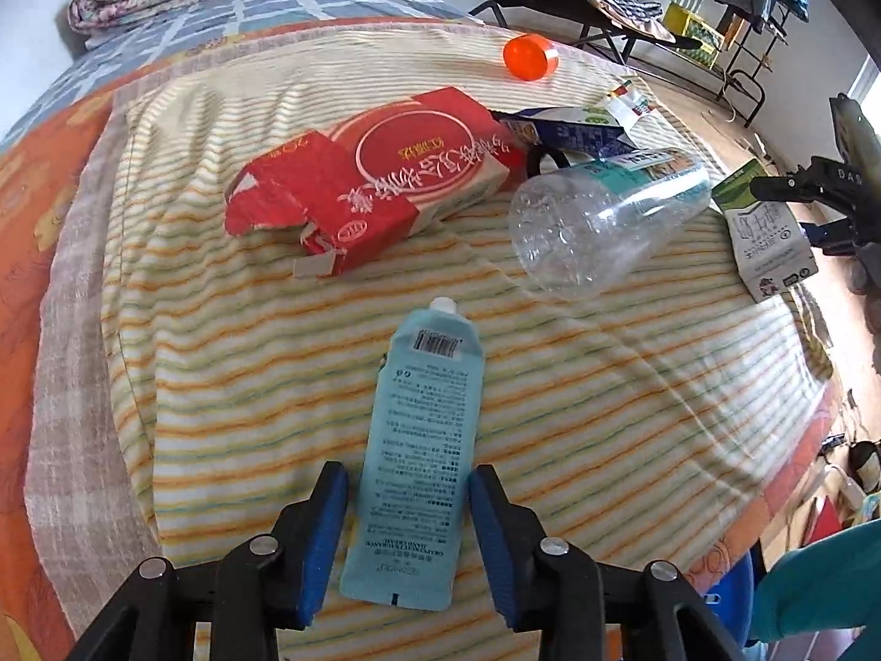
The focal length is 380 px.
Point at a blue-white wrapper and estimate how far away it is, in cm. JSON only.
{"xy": [569, 133], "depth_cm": 13.5}
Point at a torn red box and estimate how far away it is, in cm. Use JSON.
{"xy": [378, 173], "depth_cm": 14.0}
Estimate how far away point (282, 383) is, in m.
0.13
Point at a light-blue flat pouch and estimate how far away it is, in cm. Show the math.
Pixel: (428, 408)
Edge pixels: (367, 443), (473, 462)
Size in pixels = √((473 - 367)² + (462 - 443)²) = 108 px
True size ≈ 3.3 cm
Distance = focal length · true size / size in pixels = 380 · 3.3 / 108 = 11.6 cm
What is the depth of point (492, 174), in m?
0.15
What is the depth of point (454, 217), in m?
0.17
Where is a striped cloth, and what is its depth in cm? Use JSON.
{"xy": [256, 383], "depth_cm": 13.0}
